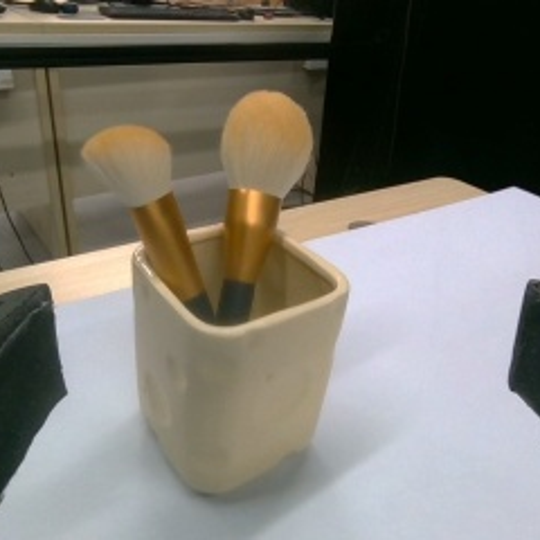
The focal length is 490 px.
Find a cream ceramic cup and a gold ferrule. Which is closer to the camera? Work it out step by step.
Cream ceramic cup: at (230, 379), depth ≈ 19.5 cm
Gold ferrule: at (255, 205), depth ≈ 23.9 cm
Compare the depths: 19.5 < 23.9
Closer: cream ceramic cup
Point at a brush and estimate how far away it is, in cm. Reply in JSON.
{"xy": [129, 151], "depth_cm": 18.7}
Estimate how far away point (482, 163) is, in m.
1.26
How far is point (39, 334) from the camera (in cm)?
8.5
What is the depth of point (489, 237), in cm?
51.9
